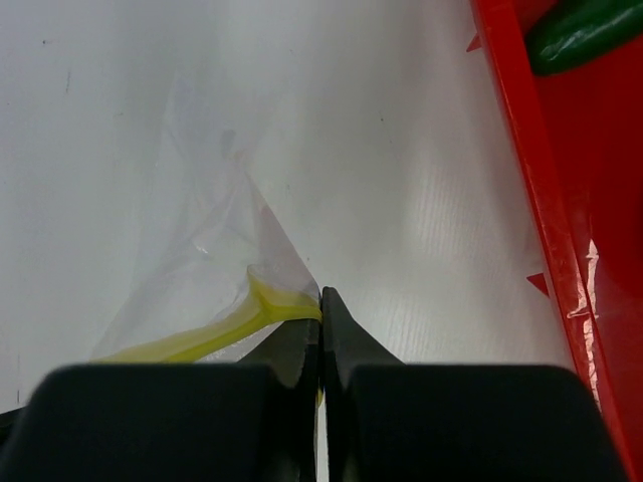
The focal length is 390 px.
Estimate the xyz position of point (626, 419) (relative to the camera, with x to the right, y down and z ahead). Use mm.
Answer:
(201, 116, 260)

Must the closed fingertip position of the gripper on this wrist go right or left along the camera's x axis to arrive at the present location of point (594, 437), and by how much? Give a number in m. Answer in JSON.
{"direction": "right", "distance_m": 0.023}

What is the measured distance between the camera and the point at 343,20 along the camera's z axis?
9.65 inches

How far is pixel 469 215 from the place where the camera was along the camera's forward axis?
0.836 ft

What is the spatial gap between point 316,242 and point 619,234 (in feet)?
0.622

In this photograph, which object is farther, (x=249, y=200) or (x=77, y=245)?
(x=77, y=245)

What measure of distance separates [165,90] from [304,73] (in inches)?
3.94

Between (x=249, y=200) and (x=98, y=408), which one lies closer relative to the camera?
(x=98, y=408)

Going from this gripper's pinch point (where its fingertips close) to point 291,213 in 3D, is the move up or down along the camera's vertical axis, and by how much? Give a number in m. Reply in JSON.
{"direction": "up", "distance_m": 0.042}

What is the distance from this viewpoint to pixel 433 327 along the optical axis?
0.273 m

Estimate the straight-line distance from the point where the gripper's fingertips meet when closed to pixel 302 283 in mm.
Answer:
134

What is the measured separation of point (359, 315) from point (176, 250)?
0.474 ft

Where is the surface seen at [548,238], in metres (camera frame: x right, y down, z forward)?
(0.101, -0.003, 0.177)

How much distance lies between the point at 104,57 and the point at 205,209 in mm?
128

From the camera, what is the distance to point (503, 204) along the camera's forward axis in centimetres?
25.0

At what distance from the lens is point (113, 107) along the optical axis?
281 mm

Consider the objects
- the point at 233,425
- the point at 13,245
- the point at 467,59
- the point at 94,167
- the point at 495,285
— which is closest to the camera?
the point at 233,425

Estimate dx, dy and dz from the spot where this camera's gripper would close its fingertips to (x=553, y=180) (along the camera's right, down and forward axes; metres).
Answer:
(0.102, -0.048, 0.023)

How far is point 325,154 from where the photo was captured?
0.263 meters

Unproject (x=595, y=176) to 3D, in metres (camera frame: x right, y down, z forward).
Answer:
(0.162, -0.042, 0.234)

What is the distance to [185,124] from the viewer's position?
275mm

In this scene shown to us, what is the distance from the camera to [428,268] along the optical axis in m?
0.266

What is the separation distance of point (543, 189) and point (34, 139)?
1.135ft

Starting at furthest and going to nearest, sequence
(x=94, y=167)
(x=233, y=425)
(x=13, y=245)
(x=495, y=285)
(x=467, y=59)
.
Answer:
(x=13, y=245), (x=94, y=167), (x=495, y=285), (x=467, y=59), (x=233, y=425)

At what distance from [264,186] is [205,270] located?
0.080m

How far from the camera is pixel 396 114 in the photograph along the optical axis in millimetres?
251

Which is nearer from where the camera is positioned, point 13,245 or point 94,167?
point 94,167
